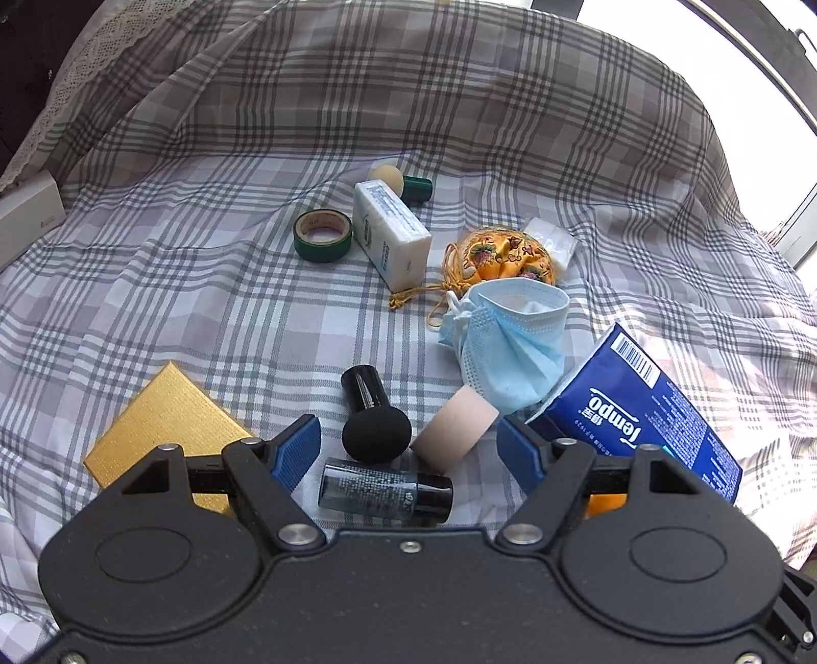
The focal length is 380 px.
Would shifting the light blue face mask a little to the right in the picture bring it closer to the green tape roll there? Answer: no
Reading across the image the way English is read, which one comes later, the embroidered yellow pouch or the green tape roll? Answer: the embroidered yellow pouch
Suppose a toy car drives from the small white tissue packet near 554,238 straight to the photo's left side. Does it have to cross the middle of the photo? Answer: yes
Does the beige sponge fall short of being as close to the camera as the green tape roll? Answer: no
For someone behind the camera facing the same way, is the small white tissue packet near 554,238 on their right-hand side? Answer: yes
